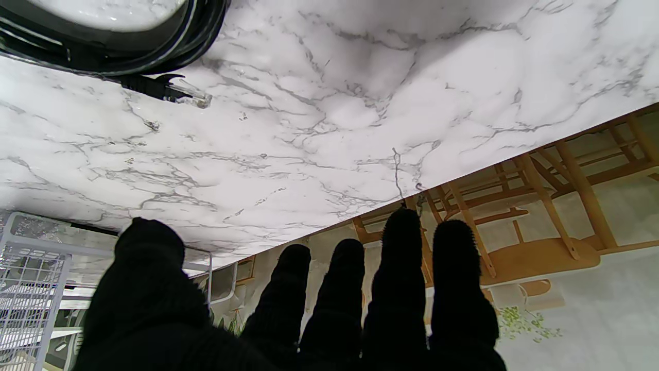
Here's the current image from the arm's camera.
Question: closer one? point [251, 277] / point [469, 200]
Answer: point [469, 200]

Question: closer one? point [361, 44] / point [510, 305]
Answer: point [361, 44]

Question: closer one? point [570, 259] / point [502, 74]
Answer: point [502, 74]

